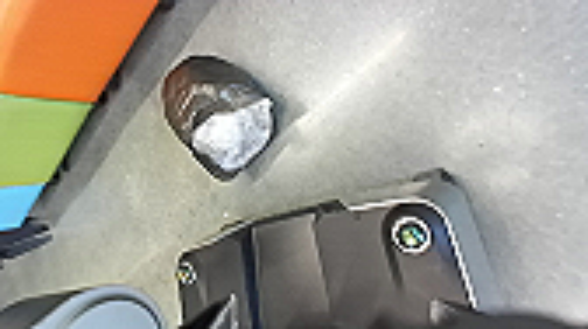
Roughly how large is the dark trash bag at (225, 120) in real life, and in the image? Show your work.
Real size ≈ 32.3 cm
Edge pixels: (175, 70), (256, 151)
Size in the image = √((256 - 175)² + (151 - 70)²) = 115 px
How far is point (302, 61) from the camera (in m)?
0.89
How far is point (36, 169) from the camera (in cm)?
141.8
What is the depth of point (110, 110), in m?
1.38
